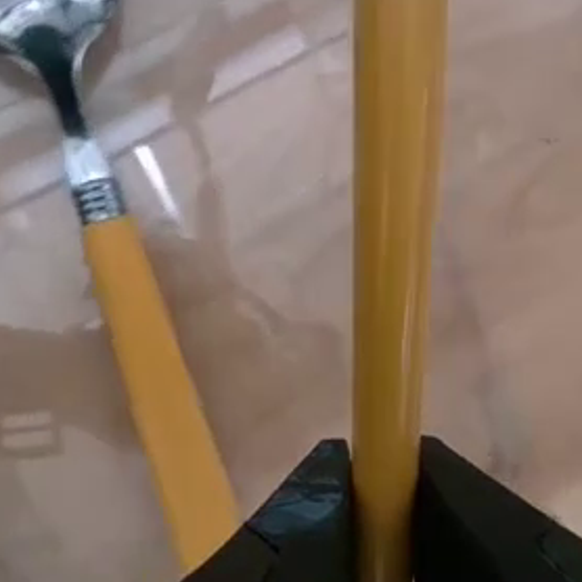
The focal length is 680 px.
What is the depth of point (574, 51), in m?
0.201
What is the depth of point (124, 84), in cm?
17.4
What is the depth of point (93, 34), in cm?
16.8
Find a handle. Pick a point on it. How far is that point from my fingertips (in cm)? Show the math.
Where the fingertips would meet: pixel (365, 472), depth ≈ 11.0 cm
Handle: pixel (174, 434), depth ≈ 16.8 cm
Forward = object depth − fingertip depth = 16.8 − 11.0 = 5.8 cm
Right of the fingertips ≈ -4.2 cm
Down from the fingertips ≈ 0.1 cm
Distance = √(forward² + right² + down²) = √(5.8² + (-4.2)² + 0.1²) = 7.2 cm
